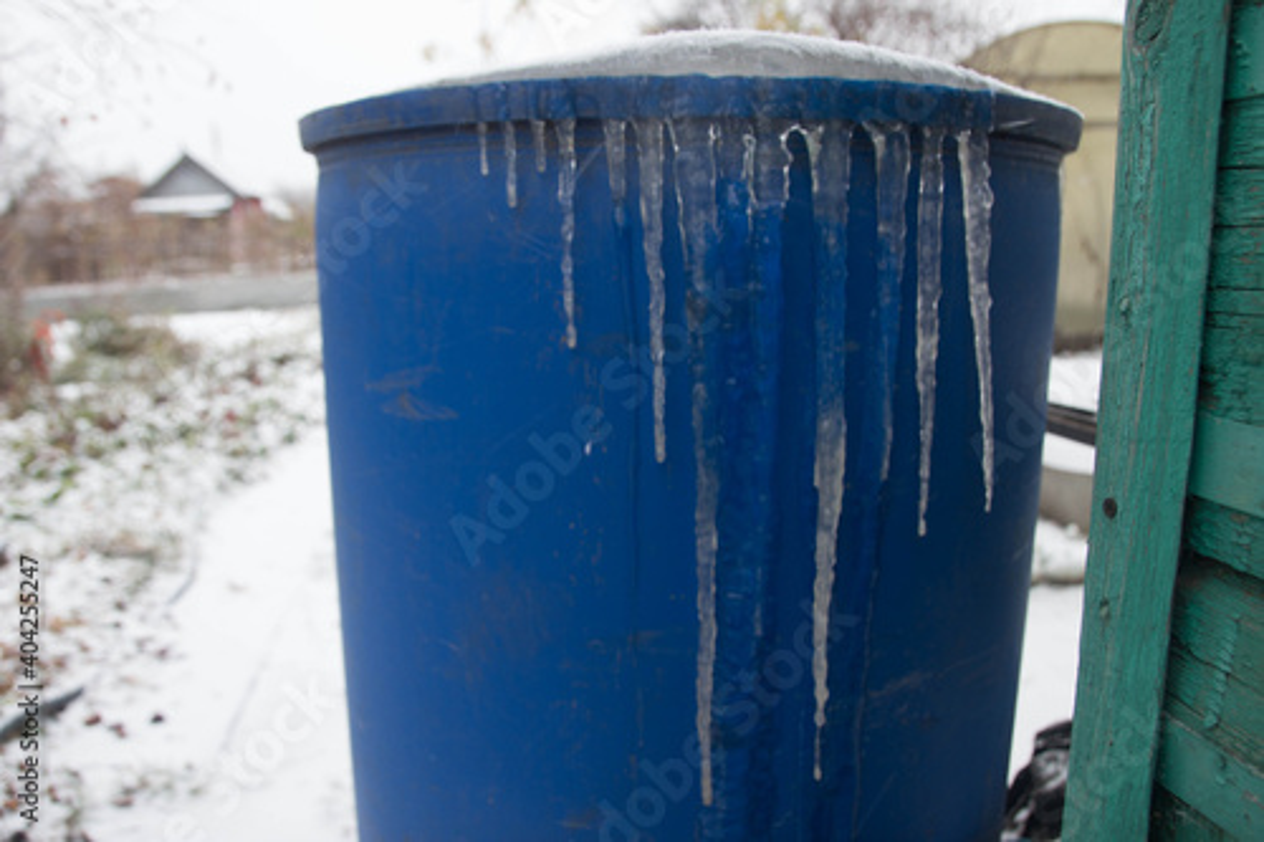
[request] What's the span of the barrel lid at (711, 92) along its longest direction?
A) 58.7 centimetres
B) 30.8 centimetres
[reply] A) 58.7 centimetres
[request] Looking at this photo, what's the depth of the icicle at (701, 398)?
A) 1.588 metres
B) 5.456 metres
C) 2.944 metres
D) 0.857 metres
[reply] D) 0.857 metres
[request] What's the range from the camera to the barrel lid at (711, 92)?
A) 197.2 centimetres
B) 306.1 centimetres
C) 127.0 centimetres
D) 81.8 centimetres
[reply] D) 81.8 centimetres
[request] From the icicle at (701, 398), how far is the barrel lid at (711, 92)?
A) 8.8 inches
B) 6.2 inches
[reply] A) 8.8 inches
